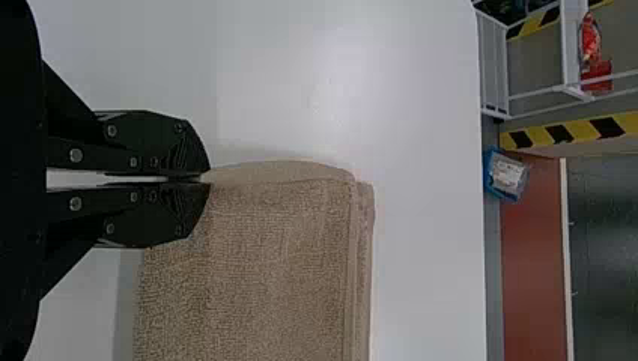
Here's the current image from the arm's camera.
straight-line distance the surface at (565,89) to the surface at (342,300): 154.3 cm
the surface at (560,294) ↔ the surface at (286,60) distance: 282.7 cm
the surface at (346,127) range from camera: 28.0 cm
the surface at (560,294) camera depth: 228.8 cm
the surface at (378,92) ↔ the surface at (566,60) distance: 149.0 cm
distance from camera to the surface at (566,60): 134.6 cm
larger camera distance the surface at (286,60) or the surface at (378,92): The surface at (378,92)
